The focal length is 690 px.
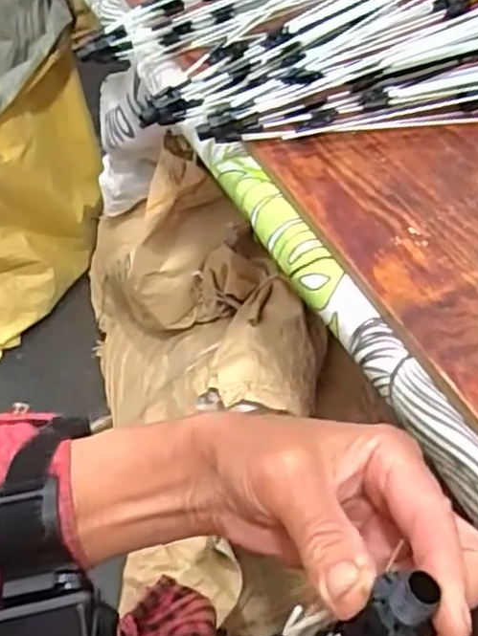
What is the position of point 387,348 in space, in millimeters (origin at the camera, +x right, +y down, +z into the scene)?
(92, 19, 433)

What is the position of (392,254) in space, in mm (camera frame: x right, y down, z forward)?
(103, -42, 459)

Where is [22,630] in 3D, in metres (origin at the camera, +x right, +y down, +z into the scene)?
(-0.097, 0.140, 0.334)

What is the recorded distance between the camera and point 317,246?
49.9 centimetres

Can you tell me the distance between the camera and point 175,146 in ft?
2.871

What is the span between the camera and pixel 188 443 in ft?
1.087

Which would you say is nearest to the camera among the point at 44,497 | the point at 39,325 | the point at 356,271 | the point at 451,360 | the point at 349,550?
the point at 349,550

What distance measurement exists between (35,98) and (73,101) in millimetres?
225

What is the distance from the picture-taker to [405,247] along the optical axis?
18.33 inches

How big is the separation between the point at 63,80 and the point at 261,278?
73.7cm

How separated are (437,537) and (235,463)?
8.9cm

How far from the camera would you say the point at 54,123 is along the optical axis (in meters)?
1.376

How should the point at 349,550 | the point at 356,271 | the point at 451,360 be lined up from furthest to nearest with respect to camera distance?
the point at 356,271
the point at 451,360
the point at 349,550

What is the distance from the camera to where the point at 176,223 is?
917 millimetres

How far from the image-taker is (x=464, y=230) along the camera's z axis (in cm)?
47.2

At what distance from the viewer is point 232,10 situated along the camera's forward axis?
64.3cm

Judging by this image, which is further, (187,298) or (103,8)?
(187,298)

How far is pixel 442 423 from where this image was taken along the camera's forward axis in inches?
15.69

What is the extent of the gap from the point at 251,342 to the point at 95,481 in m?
0.402

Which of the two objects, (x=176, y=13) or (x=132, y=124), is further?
(x=132, y=124)

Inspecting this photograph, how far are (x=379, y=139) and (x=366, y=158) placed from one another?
0.024 meters

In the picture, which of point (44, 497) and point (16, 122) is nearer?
point (44, 497)

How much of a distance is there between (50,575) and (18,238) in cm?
111.6
